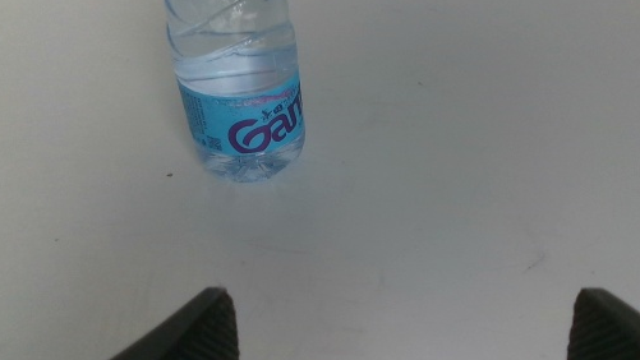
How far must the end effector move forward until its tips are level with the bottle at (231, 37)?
About 18.2 cm.
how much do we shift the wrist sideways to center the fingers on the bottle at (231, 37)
Left 7.6 cm.
